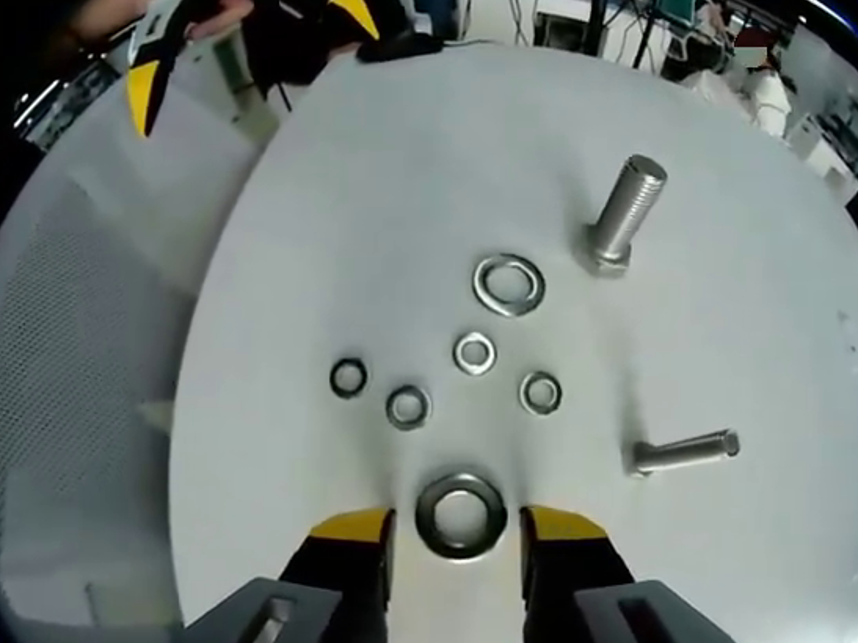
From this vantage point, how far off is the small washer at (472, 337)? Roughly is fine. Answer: About 6 inches.
